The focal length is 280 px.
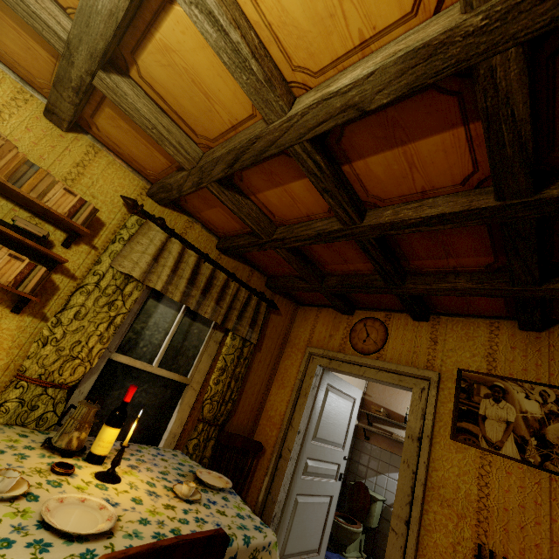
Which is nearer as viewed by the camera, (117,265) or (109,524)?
(109,524)

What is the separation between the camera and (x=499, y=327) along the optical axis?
2.48 metres

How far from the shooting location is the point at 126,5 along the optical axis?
1.16 metres

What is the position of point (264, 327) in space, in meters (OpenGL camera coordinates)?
(-0.20, -0.61, -3.59)

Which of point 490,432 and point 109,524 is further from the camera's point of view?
point 490,432

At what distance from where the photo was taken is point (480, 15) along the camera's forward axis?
83 centimetres

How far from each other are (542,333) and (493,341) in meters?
0.34

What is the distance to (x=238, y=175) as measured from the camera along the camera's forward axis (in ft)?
6.74

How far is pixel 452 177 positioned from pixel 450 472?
7.28ft

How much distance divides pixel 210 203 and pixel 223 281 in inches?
31.4

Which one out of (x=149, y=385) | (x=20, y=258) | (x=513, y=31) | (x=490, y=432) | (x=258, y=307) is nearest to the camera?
(x=513, y=31)

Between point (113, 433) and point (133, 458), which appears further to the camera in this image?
point (133, 458)

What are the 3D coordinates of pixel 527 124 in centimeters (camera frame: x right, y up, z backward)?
(93, 58, -105)

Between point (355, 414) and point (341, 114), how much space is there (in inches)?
154

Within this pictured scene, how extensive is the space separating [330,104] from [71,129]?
2086 millimetres

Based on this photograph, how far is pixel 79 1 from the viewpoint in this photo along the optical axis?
1337mm

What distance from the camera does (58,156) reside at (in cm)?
209

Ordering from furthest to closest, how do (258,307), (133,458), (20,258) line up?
1. (258,307)
2. (133,458)
3. (20,258)

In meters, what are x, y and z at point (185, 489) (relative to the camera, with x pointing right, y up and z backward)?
(-0.59, -1.31, -1.75)

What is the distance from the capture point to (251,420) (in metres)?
3.42

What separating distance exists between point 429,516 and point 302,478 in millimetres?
1400

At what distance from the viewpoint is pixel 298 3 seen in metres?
1.06

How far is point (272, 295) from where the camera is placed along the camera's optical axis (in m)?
3.70
